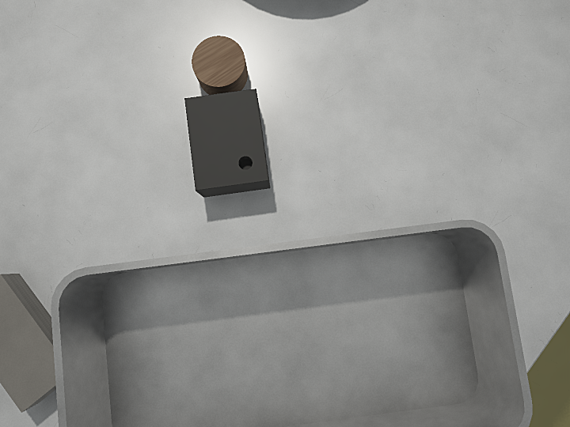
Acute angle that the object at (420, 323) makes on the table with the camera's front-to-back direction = 84 degrees
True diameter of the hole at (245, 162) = 0.010 m
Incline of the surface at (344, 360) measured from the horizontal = 0 degrees
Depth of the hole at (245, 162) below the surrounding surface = 0.009 m
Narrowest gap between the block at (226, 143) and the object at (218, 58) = 0.009 m
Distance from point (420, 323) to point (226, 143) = 0.201 m
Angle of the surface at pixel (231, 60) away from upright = 90 degrees
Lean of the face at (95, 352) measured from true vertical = 0 degrees
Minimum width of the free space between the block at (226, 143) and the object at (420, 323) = 0.047 m
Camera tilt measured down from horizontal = 84 degrees
